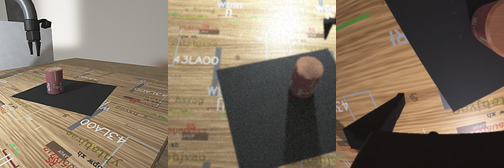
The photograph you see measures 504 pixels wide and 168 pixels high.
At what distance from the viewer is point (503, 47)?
0.511 ft

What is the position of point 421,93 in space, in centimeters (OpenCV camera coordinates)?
(0.3, 1.9, 31.9)

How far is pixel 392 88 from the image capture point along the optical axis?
32.5cm

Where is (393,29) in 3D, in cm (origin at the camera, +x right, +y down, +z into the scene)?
(-5.1, -9.7, 27.7)

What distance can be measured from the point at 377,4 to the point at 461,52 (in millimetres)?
182

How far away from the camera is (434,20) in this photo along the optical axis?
0.848 ft

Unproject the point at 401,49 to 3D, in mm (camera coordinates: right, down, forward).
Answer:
(-35, -63, 289)

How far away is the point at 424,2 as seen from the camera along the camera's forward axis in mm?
249

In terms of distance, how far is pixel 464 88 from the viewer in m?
0.300

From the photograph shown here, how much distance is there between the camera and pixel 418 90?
31.7 cm

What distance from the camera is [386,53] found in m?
0.297

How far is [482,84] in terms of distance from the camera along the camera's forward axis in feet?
0.956

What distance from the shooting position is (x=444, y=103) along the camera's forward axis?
0.321 meters
